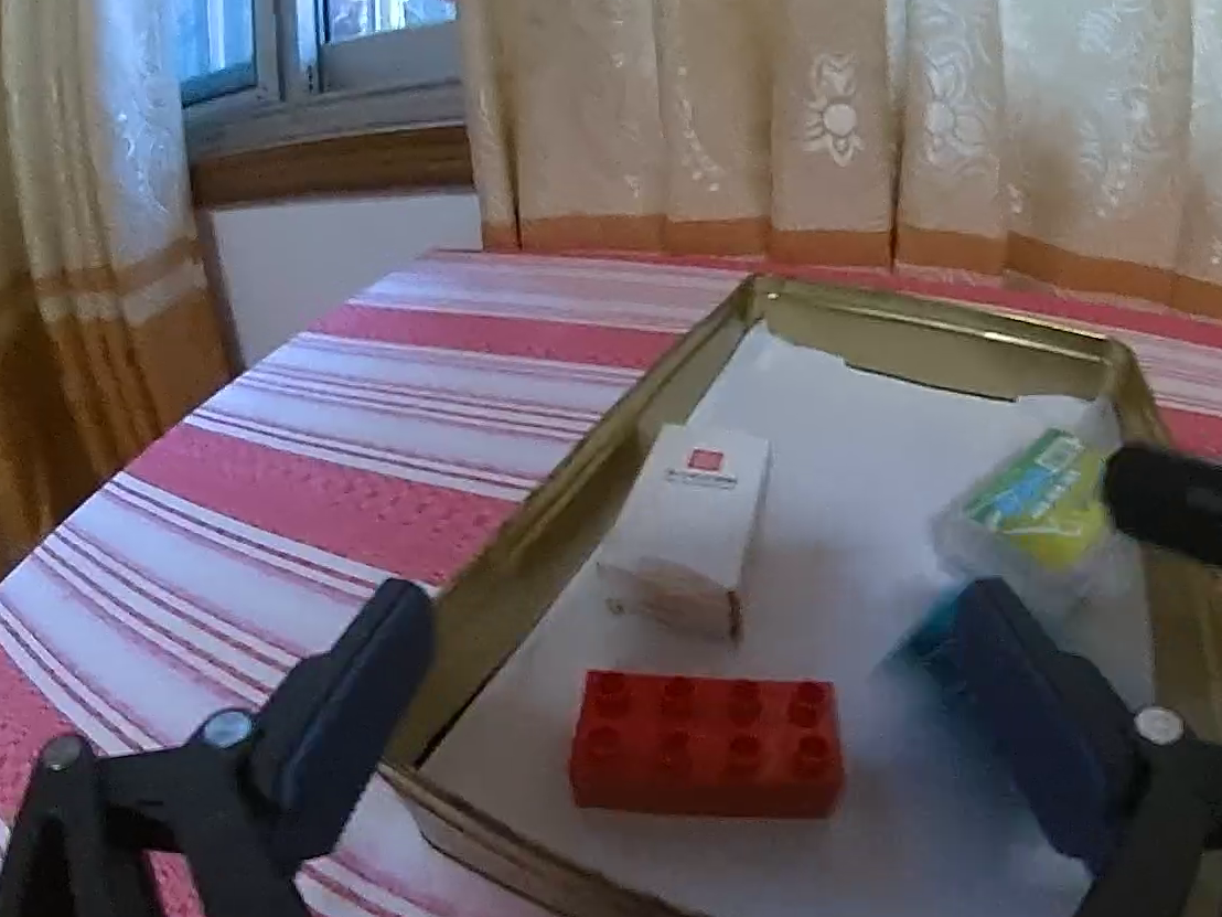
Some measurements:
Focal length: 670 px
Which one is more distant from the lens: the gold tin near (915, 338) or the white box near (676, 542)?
the gold tin

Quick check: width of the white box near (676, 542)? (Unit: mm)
40 mm

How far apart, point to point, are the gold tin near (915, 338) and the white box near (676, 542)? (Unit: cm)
18.8 cm

